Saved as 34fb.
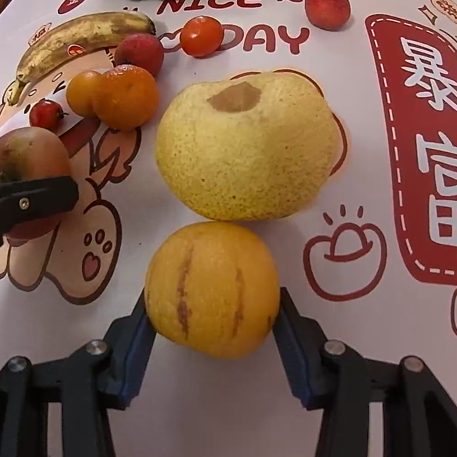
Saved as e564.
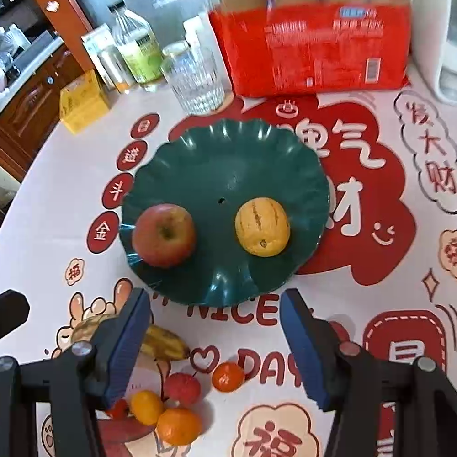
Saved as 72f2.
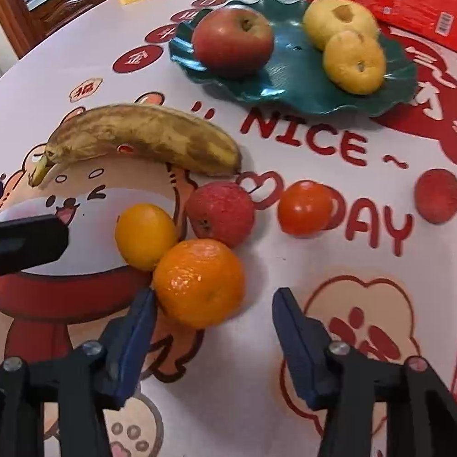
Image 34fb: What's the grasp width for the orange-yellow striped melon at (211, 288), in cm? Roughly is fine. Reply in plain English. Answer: Close to 5 cm.
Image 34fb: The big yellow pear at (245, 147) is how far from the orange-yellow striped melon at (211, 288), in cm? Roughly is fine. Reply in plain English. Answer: Estimated: 5 cm.
